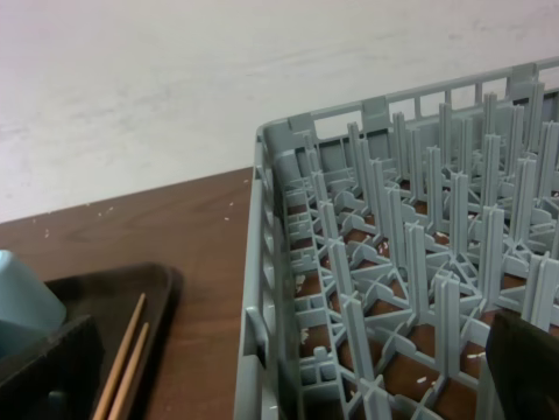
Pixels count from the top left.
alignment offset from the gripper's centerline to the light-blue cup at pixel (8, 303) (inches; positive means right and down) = -10, 6
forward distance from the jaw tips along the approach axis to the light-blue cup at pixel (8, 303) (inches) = 8
